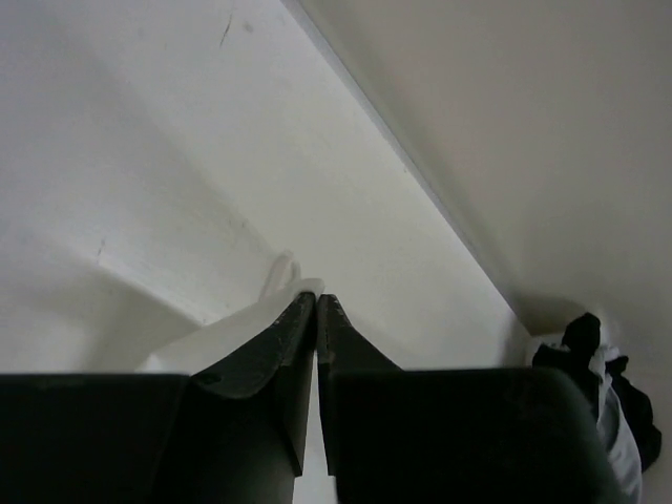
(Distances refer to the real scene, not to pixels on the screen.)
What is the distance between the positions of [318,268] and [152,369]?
0.502 ft

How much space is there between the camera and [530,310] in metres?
0.669

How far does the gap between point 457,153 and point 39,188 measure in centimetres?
37.9

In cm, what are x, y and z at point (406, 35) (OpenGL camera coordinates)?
(6.6, 18.8, -34.2)

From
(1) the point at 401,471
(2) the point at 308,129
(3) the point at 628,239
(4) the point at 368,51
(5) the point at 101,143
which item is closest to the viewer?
(1) the point at 401,471

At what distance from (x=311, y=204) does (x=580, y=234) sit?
0.342m

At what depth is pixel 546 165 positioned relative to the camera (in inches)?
16.00

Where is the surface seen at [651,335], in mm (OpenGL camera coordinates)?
(492, -118, -616)

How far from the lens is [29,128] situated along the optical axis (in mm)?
202

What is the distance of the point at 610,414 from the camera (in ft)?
1.978

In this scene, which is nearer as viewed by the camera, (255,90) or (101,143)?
(101,143)

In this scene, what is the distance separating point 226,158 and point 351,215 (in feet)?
0.440

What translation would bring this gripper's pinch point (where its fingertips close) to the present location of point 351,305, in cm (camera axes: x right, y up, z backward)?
(2.6, -2.6, -22.3)

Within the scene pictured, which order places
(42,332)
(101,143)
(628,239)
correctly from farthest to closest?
(628,239) → (101,143) → (42,332)

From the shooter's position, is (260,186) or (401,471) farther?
(260,186)

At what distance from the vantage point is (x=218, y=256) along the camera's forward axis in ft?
0.908

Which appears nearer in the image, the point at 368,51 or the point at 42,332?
the point at 42,332

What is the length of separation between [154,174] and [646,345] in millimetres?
757

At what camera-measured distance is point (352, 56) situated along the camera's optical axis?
1.242 ft

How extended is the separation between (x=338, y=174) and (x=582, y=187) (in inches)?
10.03

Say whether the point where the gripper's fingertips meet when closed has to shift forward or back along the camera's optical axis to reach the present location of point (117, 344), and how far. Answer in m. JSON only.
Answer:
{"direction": "forward", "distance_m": 0.079}

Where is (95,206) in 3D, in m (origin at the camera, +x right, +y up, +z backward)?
(-0.128, 0.028, -0.223)

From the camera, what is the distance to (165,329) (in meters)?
0.249

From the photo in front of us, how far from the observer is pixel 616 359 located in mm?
667

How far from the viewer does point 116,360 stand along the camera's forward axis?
22.8cm

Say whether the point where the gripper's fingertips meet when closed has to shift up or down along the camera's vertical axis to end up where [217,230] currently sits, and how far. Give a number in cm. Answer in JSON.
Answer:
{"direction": "up", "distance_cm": 3.5}

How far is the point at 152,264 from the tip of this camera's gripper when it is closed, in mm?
139
